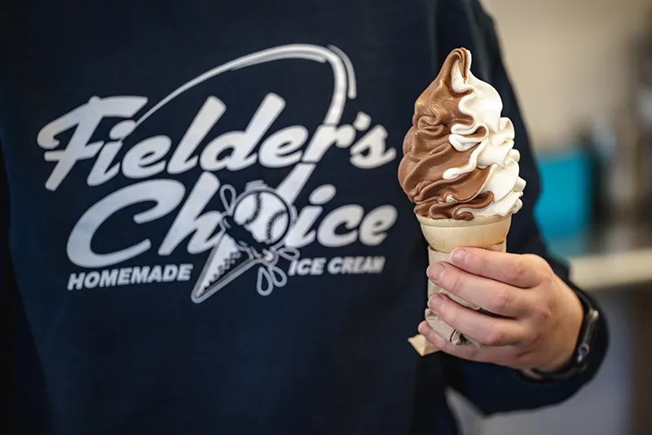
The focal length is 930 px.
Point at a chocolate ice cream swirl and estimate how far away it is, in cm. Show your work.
Pixel: (441, 152)
Edge pixels: (442, 217), (446, 59)
Apparent size = √((446 - 442)² + (217 - 59)²) = 158 px
Physical size ≈ 10.0 cm
Depth = focal length · physical size / apparent size = 930 · 10.0 / 158 = 58.9 cm
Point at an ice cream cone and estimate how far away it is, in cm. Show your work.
Pixel: (459, 173)
Edge pixels: (454, 342), (464, 48)
Apparent size = √((464 - 454)² + (342 - 48)²) = 294 px
Physical size ≈ 18.5 cm
Depth = focal length · physical size / apparent size = 930 · 18.5 / 294 = 58.5 cm
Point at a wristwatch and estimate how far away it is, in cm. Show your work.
Pixel: (580, 345)
Edge pixels: (561, 379), (595, 308)
Apparent size = √((595 - 561)² + (379 - 308)²) = 79 px
Physical size ≈ 5.9 cm
Depth = focal length · physical size / apparent size = 930 · 5.9 / 79 = 69.5 cm
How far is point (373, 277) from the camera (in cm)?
67.9
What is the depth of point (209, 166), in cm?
65.2
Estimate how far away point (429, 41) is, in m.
0.700
